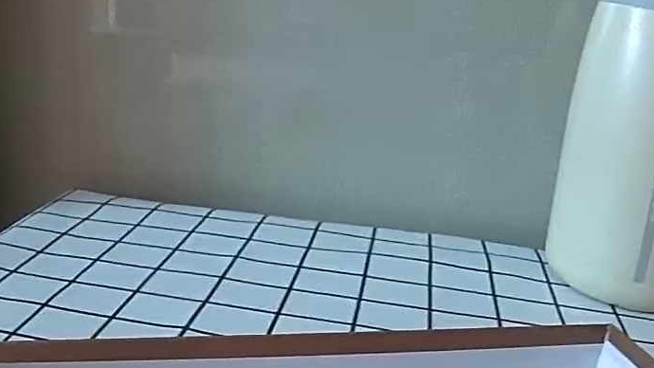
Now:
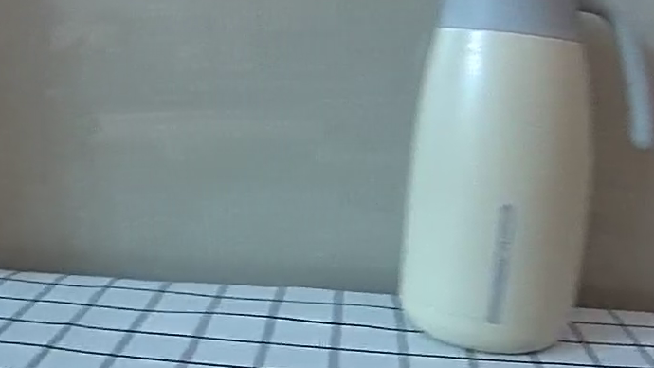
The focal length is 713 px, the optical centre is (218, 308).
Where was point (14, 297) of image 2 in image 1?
[169, 227]
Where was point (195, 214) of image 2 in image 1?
[346, 158]
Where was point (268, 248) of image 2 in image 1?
[415, 196]
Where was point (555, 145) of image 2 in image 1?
out of view
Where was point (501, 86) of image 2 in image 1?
out of view
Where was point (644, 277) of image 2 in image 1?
out of view
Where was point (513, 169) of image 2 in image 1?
out of view
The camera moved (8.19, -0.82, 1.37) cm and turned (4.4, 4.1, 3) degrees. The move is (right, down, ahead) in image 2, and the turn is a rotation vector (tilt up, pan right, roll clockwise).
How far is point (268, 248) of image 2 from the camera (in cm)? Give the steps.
In image 1: (415, 196)
Lens distortion: too large to triangulate
Depth by eye ≈ 61.1 cm
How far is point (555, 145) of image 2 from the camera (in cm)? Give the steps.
In image 1: out of view, so can't triangulate
Depth by eye ≈ 41.9 cm
